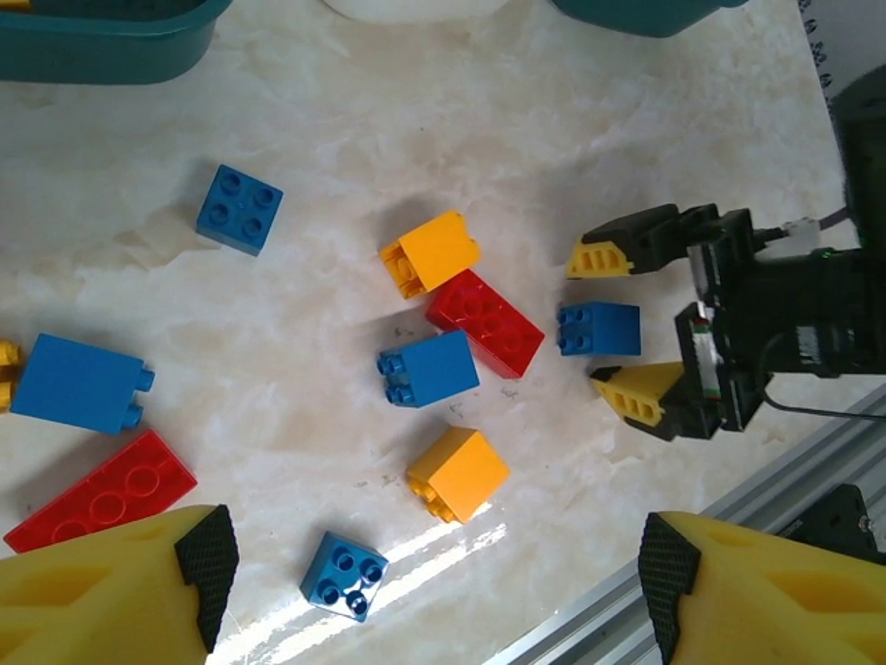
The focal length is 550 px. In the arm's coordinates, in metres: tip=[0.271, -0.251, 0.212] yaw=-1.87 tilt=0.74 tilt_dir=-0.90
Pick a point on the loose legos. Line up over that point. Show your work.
Loose legos: pixel (429, 367)
Spot straight below the gripper: (256, 454)
Gap right in the picture ≈ 0.079 m
Gap up in the picture ≈ 0.043 m
Picture right, in the arm's axes = (cos(yaw), sin(yaw)) = (cos(-1.87), sin(-1.87)) = (-0.295, -0.956)
Picture up, in the arm's axes = (-sin(yaw), cos(yaw)) = (0.956, -0.295)
Move = gap right × picture right + gap up × picture up = 0.079 × (-0.295, -0.956) + 0.043 × (0.956, -0.295) = (0.018, -0.088) m
Goal = tip + move = (0.271, -0.251) + (0.018, -0.088) = (0.289, -0.339) m
Length of the move = √(0.018² + (-0.088)²) = 0.090 m
Lined up already (within 0.02 m)? 0.090 ≥ 0.02, so no
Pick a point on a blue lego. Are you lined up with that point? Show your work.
Blue lego: pixel (598, 329)
Spot straight below the gripper: (256, 454)
Gap right in the picture ≈ 0.190 m
Gap up in the picture ≈ 0.070 m
Picture right, in the arm's axes = (cos(yaw), sin(yaw)) = (cos(-1.87), sin(-1.87)) = (-0.295, -0.956)
Picture up, in the arm's axes = (-sin(yaw), cos(yaw)) = (0.956, -0.295)
Move = gap right × picture right + gap up × picture up = 0.190 × (-0.295, -0.956) + 0.070 × (0.956, -0.295) = (0.011, -0.202) m
Goal = tip + move = (0.271, -0.251) + (0.011, -0.202) = (0.282, -0.453) m
Length of the move = √(0.011² + (-0.202)²) = 0.202 m
Lined up (within 0.02 m)? 0.202 ≥ 0.02, so no
